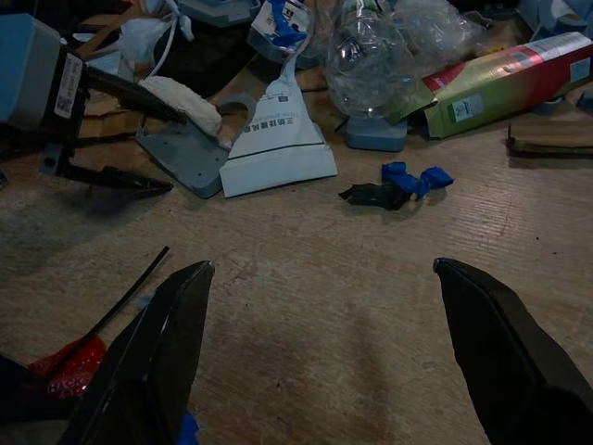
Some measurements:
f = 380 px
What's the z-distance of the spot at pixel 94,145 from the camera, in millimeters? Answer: Around 327 mm.
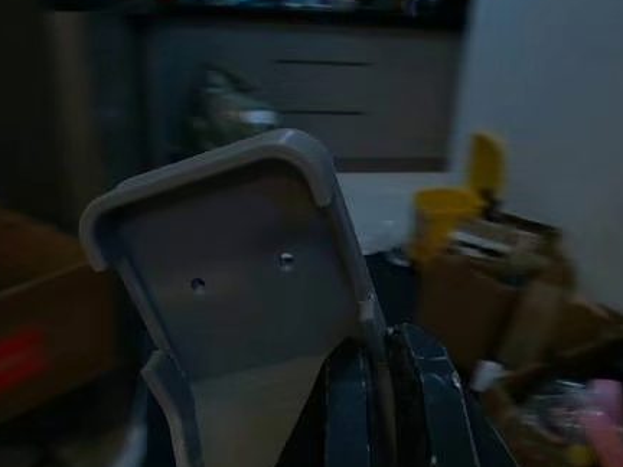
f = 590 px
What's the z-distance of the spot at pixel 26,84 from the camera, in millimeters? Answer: Around 1002 mm.
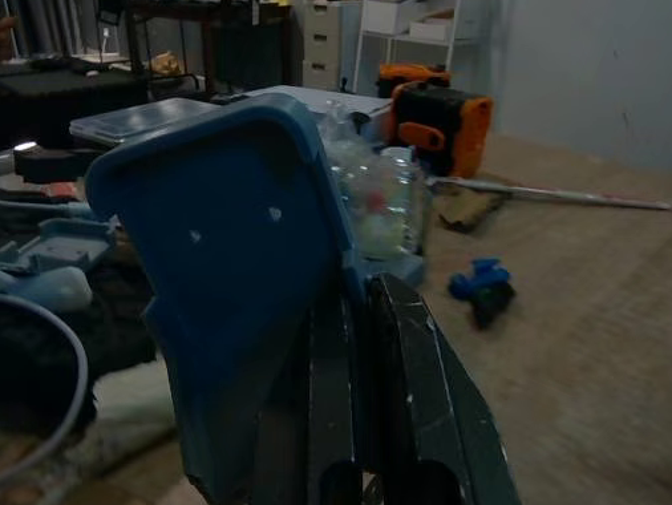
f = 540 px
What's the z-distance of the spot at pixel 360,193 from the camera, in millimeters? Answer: Around 364 mm.
